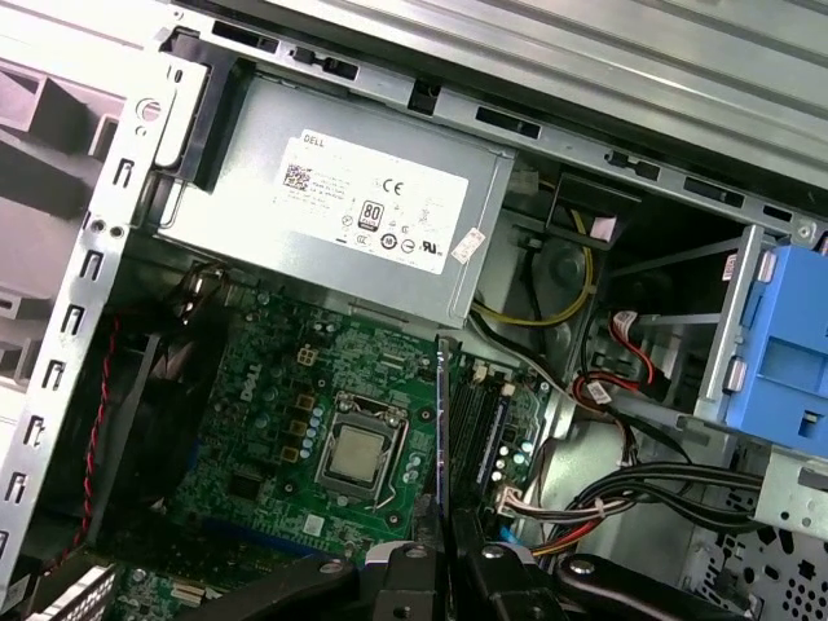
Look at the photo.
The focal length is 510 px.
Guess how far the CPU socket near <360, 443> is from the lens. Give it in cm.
About 34.9cm from the camera.
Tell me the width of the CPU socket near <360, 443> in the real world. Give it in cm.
Maybe 4.6cm.
